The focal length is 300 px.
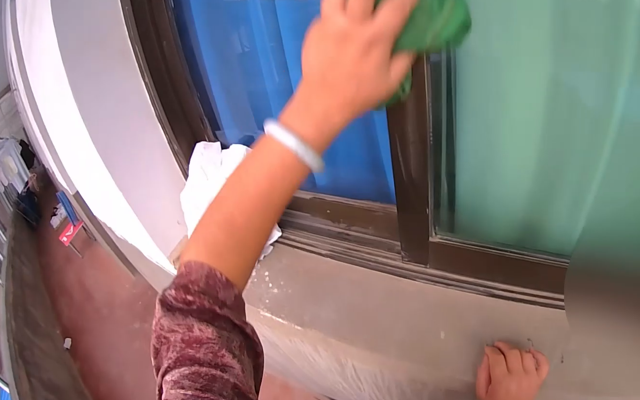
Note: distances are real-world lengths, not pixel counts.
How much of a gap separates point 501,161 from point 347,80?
0.381m

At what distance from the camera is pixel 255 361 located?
26.7 cm

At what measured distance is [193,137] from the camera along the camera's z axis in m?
0.665

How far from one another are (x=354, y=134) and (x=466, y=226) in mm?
328

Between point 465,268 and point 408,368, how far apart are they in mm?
282

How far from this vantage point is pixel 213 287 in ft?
0.872

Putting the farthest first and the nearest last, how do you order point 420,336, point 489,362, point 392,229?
point 392,229 → point 420,336 → point 489,362

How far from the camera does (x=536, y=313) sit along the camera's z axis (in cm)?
38.5

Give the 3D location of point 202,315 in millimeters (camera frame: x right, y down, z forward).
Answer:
(-111, 101, 244)

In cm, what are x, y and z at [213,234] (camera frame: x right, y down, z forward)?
(-10.2, 3.1, 27.0)

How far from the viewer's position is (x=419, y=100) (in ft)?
1.025

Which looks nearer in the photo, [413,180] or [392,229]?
[413,180]

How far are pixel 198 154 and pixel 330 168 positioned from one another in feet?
1.017

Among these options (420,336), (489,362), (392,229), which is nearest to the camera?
(489,362)

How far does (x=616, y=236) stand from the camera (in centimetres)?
30.5

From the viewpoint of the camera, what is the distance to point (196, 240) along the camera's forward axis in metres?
0.273

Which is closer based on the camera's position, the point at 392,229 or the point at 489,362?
the point at 489,362

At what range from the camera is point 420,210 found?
41.6 cm

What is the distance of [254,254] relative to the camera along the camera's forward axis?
295 millimetres

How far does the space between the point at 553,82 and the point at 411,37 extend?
0.293m

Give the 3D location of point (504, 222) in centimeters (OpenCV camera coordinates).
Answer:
(39.0, 4.8, 55.3)

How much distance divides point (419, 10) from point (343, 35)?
7.4 centimetres
